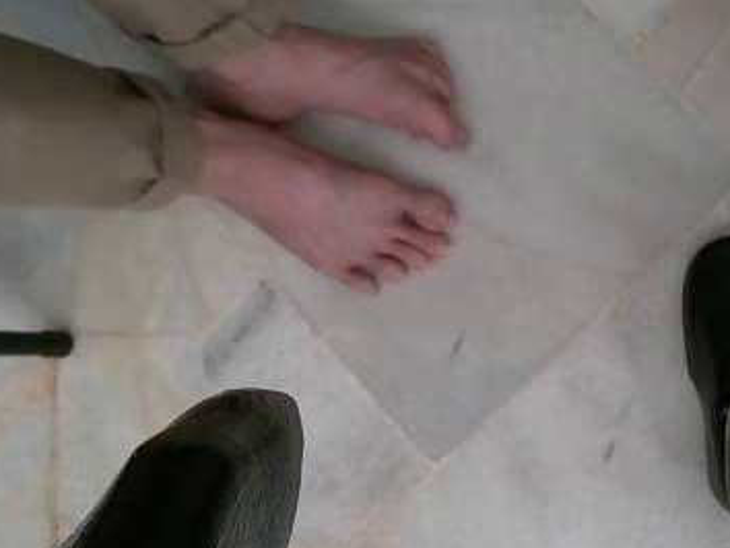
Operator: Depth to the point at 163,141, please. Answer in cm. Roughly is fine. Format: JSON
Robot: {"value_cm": 57}
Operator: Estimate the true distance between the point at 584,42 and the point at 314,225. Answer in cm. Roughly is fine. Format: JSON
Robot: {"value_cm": 24}
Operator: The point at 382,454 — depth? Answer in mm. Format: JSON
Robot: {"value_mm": 659}
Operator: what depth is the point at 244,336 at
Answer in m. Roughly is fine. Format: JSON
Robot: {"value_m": 0.71}
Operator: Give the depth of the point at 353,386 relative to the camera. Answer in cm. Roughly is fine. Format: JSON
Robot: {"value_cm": 67}
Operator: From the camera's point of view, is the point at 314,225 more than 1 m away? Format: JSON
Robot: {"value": false}
